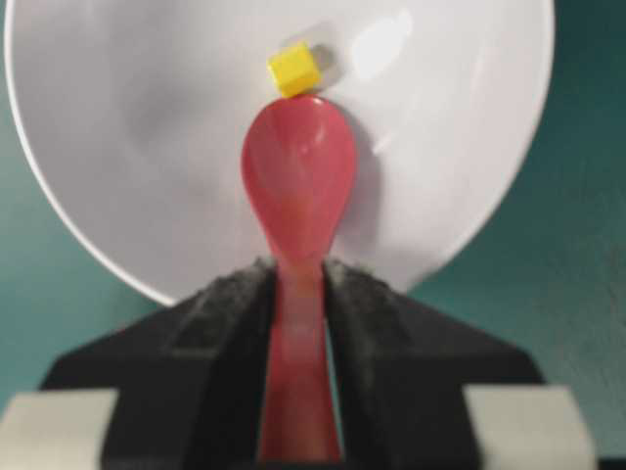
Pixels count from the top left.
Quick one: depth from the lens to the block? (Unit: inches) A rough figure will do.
8 in.

